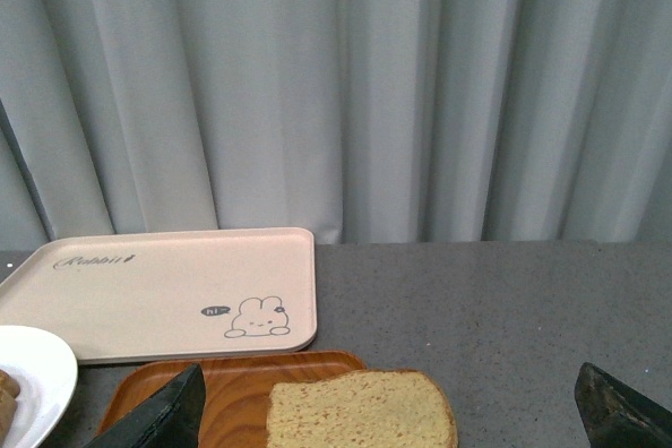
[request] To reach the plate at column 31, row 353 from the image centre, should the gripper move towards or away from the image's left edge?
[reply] towards
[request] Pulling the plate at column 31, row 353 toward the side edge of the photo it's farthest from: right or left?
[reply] right
